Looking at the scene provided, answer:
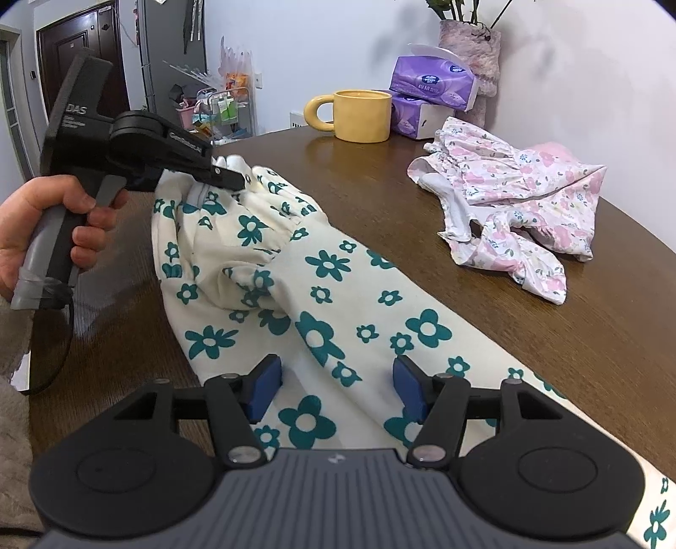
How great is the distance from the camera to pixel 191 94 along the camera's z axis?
1.90 meters

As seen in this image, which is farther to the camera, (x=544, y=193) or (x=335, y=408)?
(x=544, y=193)

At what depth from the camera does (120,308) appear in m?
0.21

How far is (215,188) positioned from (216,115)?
160.7 centimetres

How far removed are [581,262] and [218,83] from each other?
2.05 metres

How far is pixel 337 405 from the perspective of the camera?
0.476 ft

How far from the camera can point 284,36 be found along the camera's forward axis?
1045 millimetres

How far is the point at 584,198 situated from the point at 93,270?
0.57 m

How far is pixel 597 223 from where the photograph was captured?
1.095ft

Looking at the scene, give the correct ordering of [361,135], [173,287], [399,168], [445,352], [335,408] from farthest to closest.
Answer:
1. [361,135]
2. [399,168]
3. [173,287]
4. [445,352]
5. [335,408]

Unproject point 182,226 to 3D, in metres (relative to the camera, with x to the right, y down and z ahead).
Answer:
(-0.122, -0.047, 0.224)

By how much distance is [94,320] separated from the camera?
19.9 cm

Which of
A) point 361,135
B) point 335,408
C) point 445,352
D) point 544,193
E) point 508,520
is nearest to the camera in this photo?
point 508,520

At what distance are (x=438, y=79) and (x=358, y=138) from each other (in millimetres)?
169

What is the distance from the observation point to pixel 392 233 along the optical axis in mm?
282

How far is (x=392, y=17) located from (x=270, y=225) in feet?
2.65

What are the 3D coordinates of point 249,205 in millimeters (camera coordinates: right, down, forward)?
(-78, -72, 266)

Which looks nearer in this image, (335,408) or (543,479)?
(543,479)

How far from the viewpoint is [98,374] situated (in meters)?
0.17

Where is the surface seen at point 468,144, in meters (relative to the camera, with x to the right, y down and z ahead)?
(0.176, -0.192, 0.371)

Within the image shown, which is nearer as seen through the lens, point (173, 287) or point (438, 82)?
point (173, 287)

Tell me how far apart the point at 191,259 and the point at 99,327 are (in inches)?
3.77

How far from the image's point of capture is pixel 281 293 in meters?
0.18
